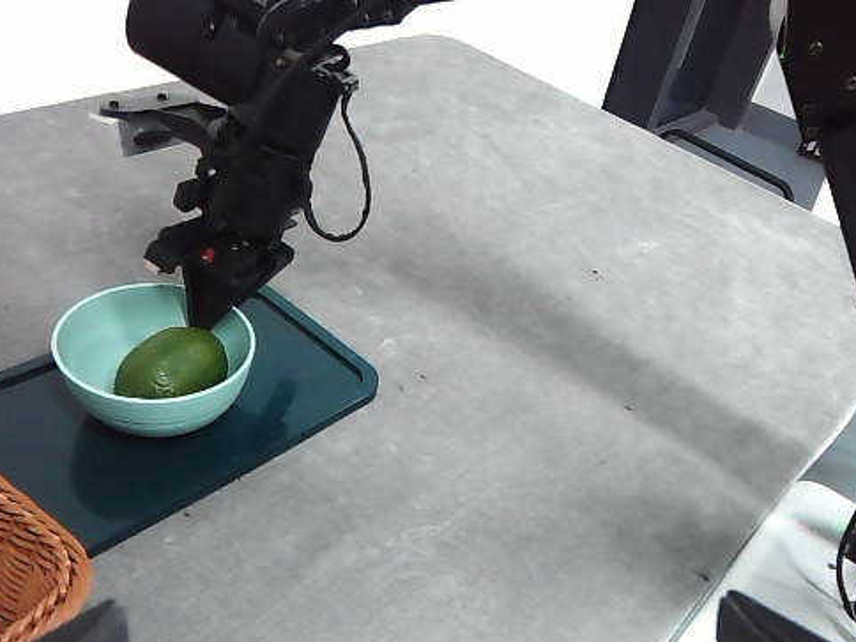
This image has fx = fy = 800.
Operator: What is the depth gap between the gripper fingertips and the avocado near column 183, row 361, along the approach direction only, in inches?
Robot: roughly 15.8 in
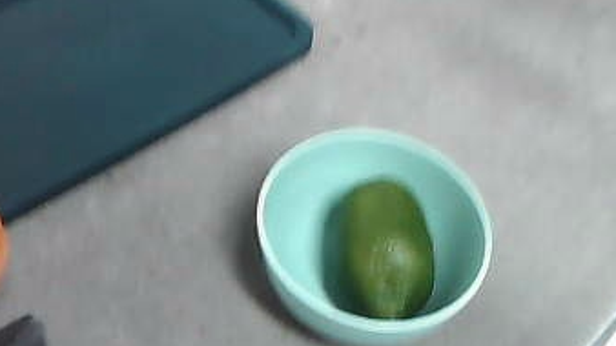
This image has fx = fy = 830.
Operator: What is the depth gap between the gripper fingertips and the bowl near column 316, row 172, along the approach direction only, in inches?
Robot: roughly 12.5 in
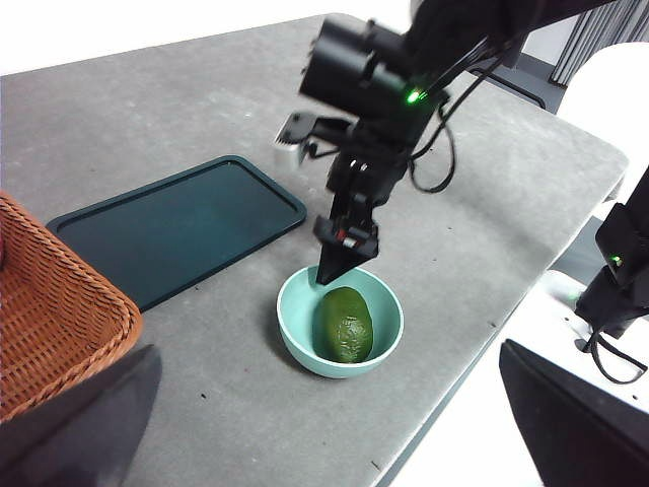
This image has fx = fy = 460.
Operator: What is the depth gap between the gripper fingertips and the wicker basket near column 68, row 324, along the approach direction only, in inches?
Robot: roughly 10.5 in
